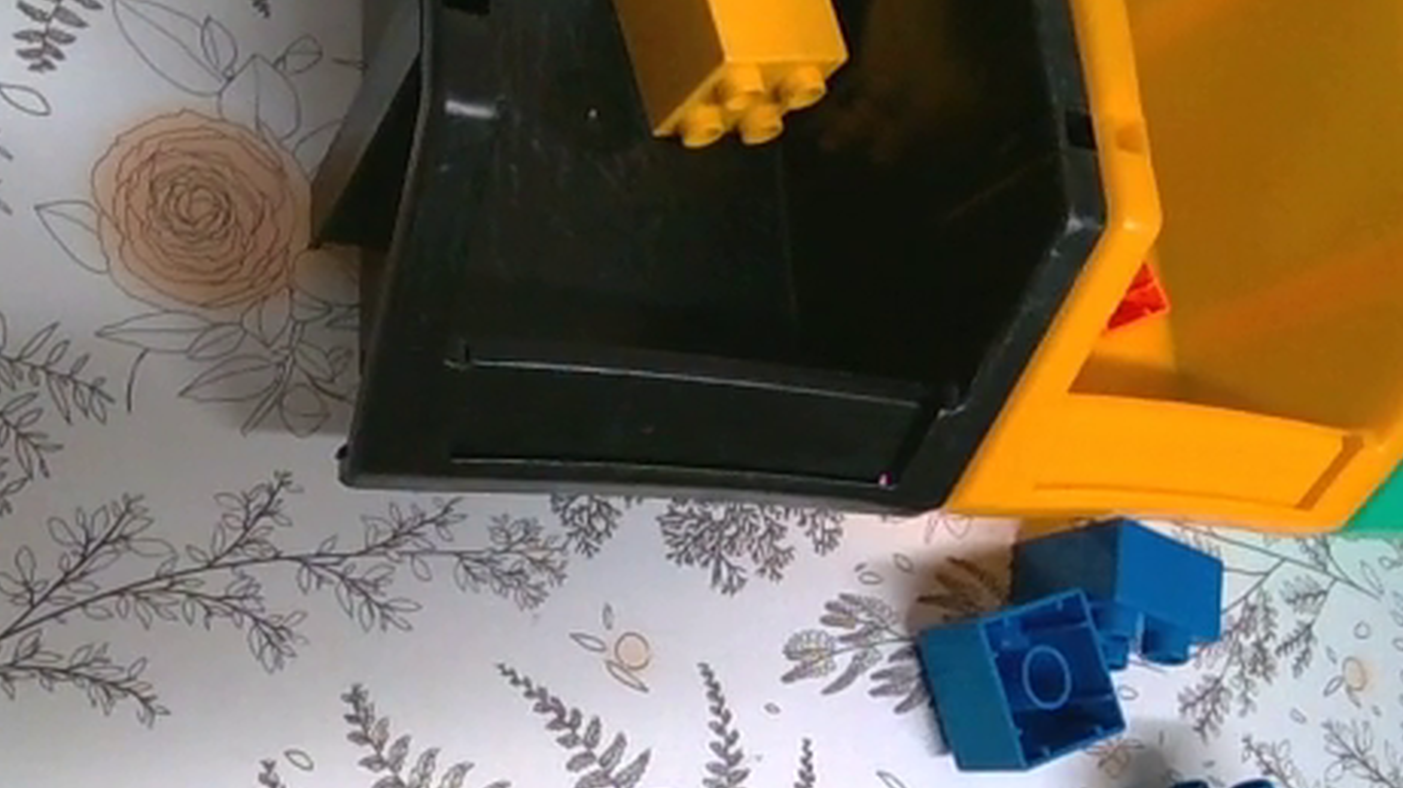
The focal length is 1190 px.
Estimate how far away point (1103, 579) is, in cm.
25.3
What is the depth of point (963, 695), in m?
0.25
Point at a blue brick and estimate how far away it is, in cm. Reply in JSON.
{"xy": [1021, 689], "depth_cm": 24.4}
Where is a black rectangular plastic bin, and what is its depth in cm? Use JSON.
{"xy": [804, 314], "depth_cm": 26.2}
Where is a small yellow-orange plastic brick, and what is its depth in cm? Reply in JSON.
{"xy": [725, 4], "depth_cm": 23.7}
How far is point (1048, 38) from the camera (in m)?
0.20
